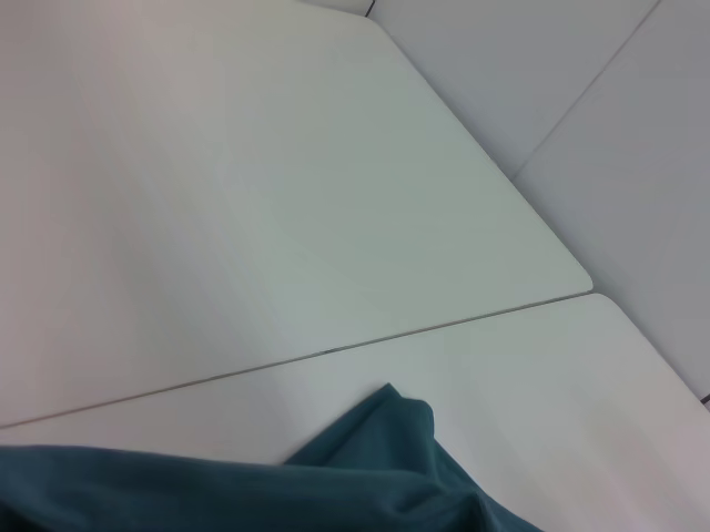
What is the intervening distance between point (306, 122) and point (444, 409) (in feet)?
1.286

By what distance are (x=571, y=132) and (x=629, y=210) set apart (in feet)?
0.425

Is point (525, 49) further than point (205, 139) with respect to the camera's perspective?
Yes

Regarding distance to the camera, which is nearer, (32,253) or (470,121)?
(32,253)

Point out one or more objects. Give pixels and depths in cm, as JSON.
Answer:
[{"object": "shirt", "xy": [366, 478], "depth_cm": 46.7}]

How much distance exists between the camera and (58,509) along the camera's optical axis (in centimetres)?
37.6

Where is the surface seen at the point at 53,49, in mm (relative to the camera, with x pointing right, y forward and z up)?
(-285, 662, 214)

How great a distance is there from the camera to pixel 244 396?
0.490 meters

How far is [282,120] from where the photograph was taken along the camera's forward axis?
77.9 centimetres

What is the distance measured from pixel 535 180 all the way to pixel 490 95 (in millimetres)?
144

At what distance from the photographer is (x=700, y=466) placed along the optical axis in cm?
71.3

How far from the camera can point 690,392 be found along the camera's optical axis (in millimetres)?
805

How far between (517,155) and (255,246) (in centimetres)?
50.9

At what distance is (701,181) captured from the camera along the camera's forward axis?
2.587 feet

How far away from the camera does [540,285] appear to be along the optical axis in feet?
2.648

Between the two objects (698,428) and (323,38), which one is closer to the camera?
(698,428)

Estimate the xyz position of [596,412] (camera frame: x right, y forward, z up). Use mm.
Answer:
(251, 686, -145)

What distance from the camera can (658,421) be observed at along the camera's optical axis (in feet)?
2.395
